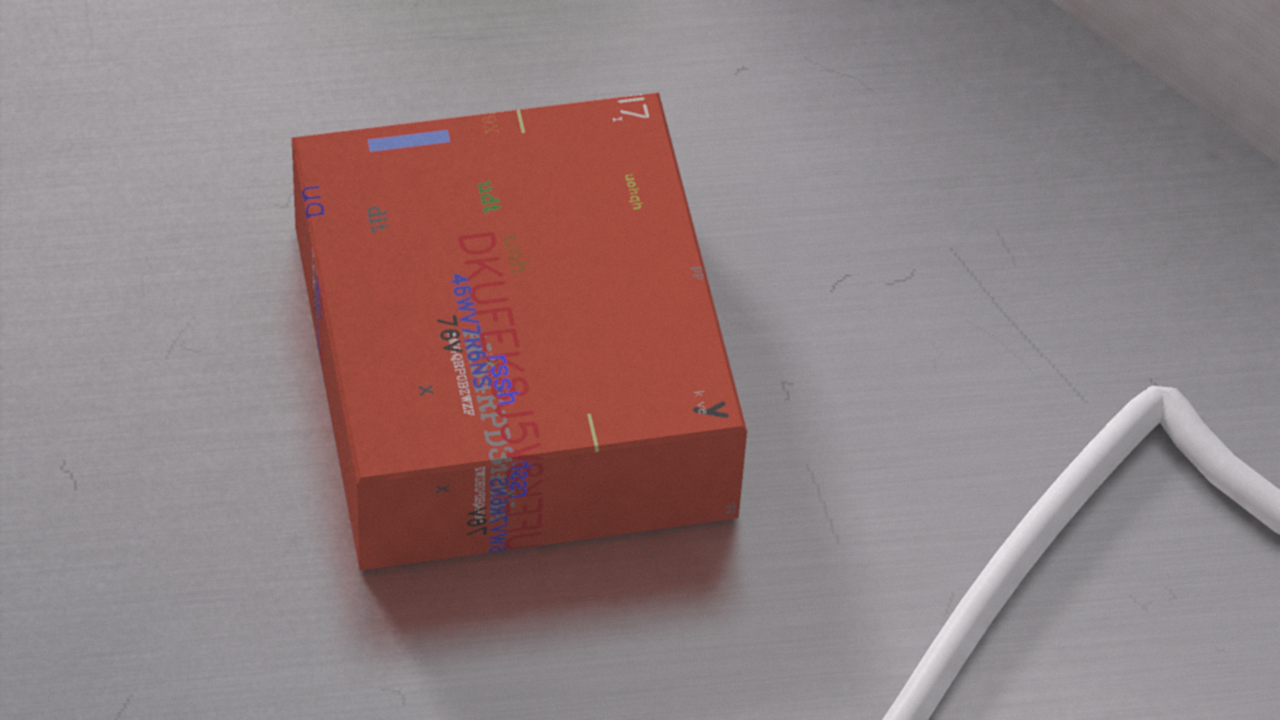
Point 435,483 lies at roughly 30 inches from the camera.
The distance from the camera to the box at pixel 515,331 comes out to 30 inches.
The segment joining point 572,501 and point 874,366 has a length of 3 inches.
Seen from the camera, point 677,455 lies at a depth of 30 inches.
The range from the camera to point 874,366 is 32 inches.
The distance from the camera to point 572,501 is 30 inches.
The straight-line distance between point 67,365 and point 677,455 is 5 inches.
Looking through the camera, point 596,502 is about 30 inches away.
